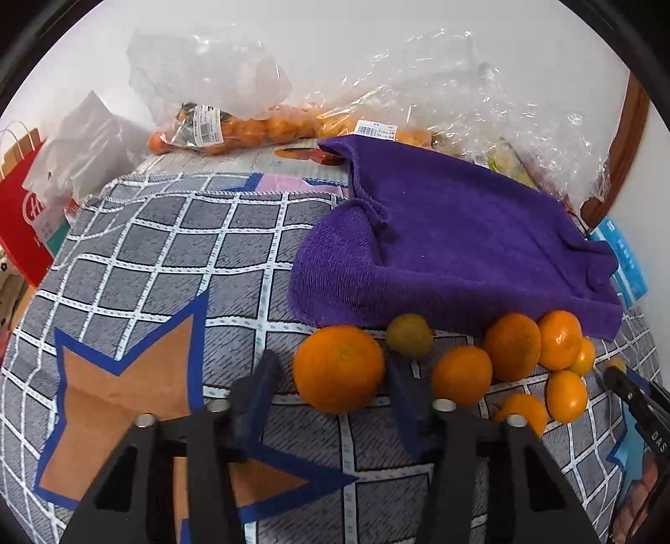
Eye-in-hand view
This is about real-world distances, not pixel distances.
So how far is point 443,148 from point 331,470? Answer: 37.3 centimeters
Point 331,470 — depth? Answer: 9.0 centimeters
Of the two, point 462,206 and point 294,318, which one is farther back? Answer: point 462,206
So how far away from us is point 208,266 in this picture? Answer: 15.4 centimeters
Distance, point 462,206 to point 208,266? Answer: 24.7 centimeters
